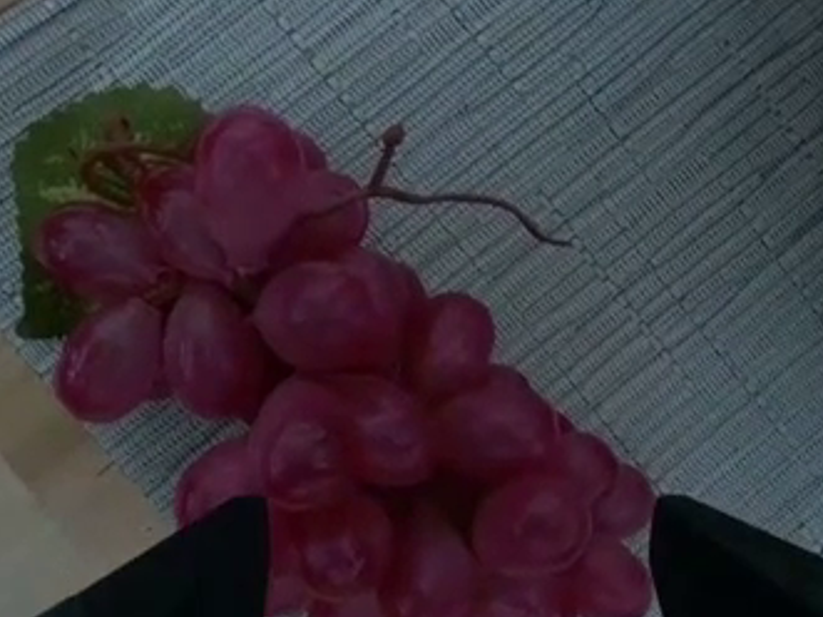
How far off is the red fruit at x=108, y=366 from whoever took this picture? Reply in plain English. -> The camera is 0.135 m from the red fruit at x=108, y=366.
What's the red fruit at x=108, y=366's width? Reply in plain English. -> Maybe 0.017 m.
